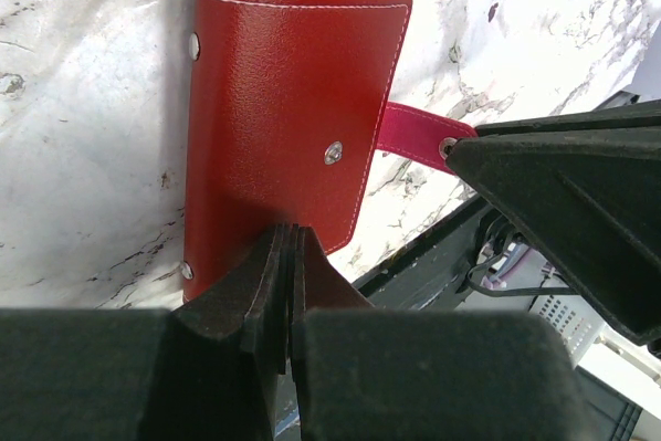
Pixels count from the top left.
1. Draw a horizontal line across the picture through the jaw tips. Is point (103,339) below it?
yes
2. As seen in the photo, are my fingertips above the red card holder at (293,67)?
no
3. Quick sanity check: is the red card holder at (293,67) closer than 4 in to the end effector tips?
yes
